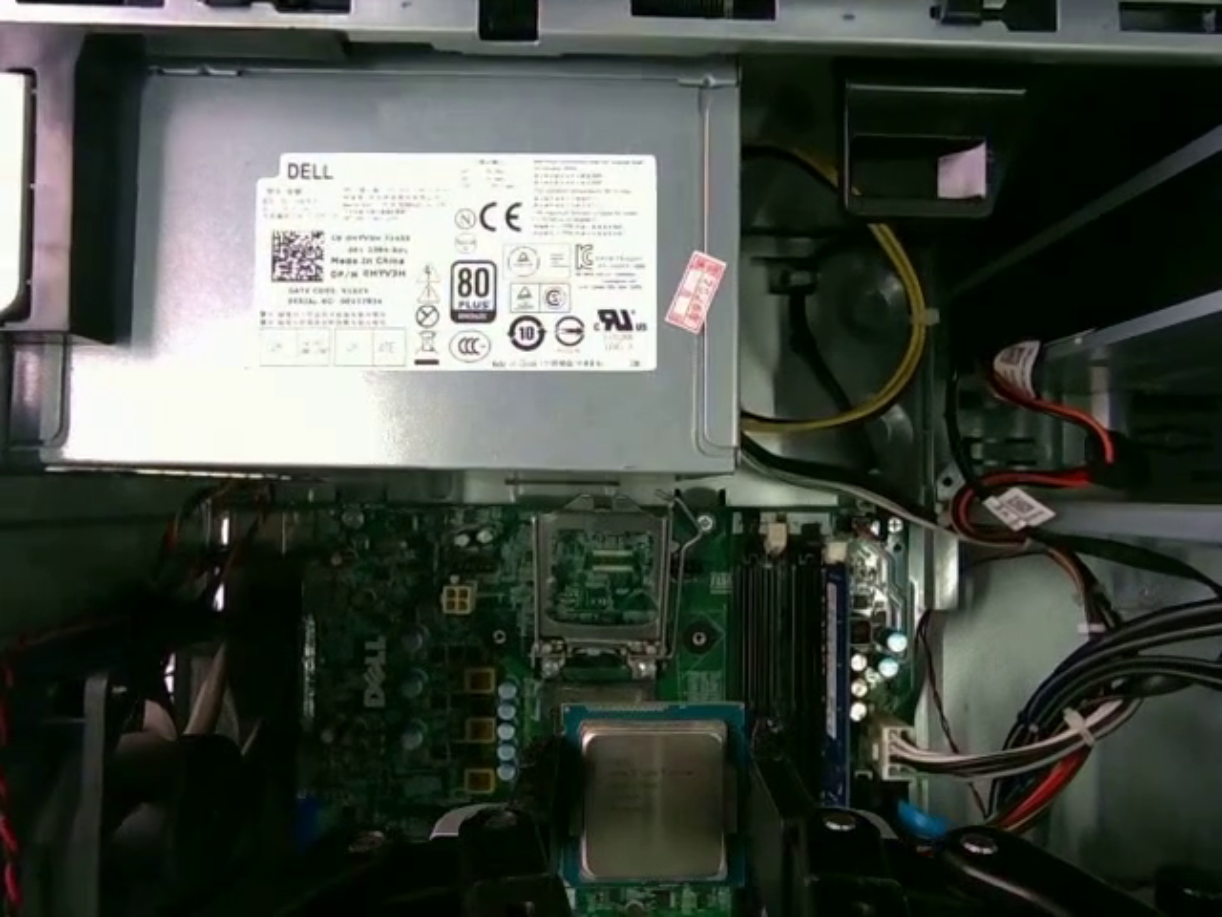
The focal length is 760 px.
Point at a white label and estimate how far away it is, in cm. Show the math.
Position in the image: (430, 262)
Edge pixels: (256, 262), (655, 262)
Span in the image = 655 - 256 = 399 px
Actual span ≈ 7.7 cm
Distance from the camera = focal length * actual span / span in the image = 760 * 7.7 / 399 = 14.7 cm
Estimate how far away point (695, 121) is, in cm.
14.7
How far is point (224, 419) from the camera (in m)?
0.14
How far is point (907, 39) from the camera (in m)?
0.14
